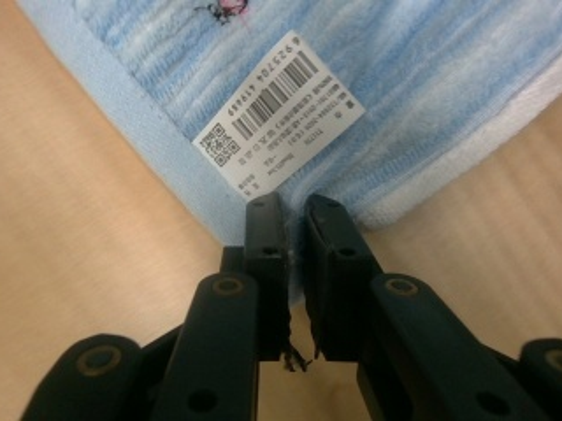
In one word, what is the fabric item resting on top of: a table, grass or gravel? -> Table
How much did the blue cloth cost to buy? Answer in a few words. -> Can't tell from the photo
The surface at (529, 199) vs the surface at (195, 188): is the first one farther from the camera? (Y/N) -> Y
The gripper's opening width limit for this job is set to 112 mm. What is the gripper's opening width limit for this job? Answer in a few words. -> 112 mm
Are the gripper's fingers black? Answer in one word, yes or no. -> Yes
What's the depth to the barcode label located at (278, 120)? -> Judging by eye, the barcode label located at (278, 120) is 0.098m from the camera.
